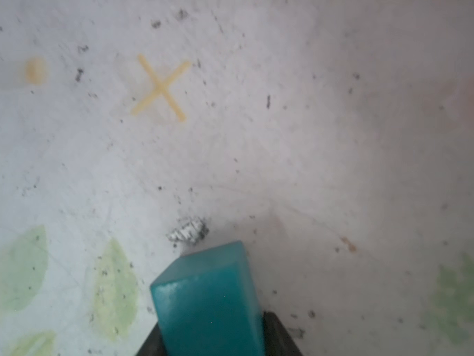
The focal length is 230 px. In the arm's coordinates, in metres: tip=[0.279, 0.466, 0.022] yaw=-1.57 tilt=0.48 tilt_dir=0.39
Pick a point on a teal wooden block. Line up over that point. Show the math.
Teal wooden block: at (204, 295)
Spot straight below the gripper: (215, 327)
Gap right in the image: about 0.001 m
Gap up in the image: about 0.022 m
Image right, in the arm's axes = (cos(yaw), sin(yaw)) = (cos(-1.57), sin(-1.57)) = (0.001, -1.000)
Image up, in the arm's axes = (-sin(yaw), cos(yaw)) = (1.000, 0.001)
Move = gap right * image right + gap up * image up = 0.001 * (0.001, -1.000) + 0.022 * (1.000, 0.001) = (0.022, -0.001) m
Goal = tip + move = (0.279, 0.466) + (0.022, -0.001) = (0.301, 0.465) m
Length of the move = sqrt(0.022^2 + (-0.001)^2) = 0.022 m
Lined up to begin with (within 0.02 m)? 0.022 >= 0.02, so no
